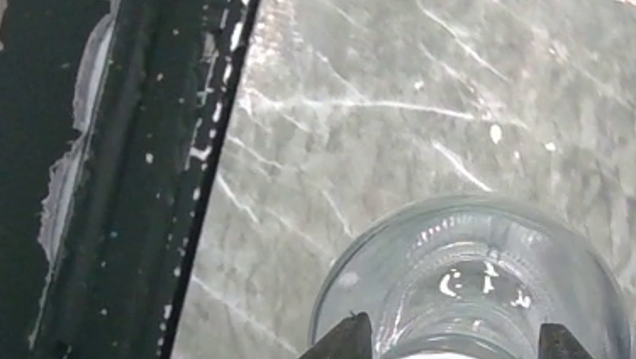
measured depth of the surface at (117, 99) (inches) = 16.1
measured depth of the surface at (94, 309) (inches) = 15.8
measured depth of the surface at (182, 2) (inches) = 16.0
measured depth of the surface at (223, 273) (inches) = 15.5
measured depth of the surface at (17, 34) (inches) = 16.4
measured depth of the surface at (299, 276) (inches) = 15.2
